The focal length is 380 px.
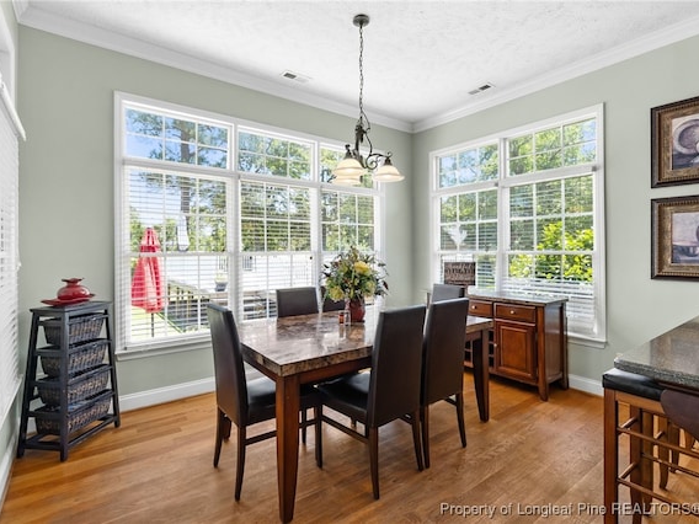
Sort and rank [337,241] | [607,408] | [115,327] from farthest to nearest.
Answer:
[337,241], [115,327], [607,408]

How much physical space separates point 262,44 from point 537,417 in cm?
388

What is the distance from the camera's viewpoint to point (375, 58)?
11.6ft

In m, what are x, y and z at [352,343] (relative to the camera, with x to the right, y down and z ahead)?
(0.02, 0.49, 2.27)

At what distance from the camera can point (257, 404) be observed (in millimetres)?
2168

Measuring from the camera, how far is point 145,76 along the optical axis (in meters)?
3.36

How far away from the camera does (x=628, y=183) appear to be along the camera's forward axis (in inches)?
133

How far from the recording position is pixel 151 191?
341 cm

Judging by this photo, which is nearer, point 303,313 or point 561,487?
point 561,487

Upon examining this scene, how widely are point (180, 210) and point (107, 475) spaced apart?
2.16 meters

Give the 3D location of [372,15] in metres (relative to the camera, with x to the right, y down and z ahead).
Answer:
(0.17, -1.86, 2.88)

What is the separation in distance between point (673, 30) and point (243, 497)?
15.1ft

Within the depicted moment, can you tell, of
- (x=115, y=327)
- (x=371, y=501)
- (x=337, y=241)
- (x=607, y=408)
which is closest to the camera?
(x=607, y=408)

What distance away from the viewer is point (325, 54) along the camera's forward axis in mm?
3468

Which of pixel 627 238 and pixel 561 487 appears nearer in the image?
pixel 561 487

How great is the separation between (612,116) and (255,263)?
12.1 feet

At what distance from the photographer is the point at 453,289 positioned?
11.1 feet

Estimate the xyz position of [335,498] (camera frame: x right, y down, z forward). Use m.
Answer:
(-0.08, 1.31, 2.11)

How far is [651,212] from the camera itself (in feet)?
10.6

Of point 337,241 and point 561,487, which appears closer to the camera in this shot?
point 561,487

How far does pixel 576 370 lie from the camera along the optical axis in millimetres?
3746

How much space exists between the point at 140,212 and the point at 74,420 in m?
1.70

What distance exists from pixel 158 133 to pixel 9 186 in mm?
1315
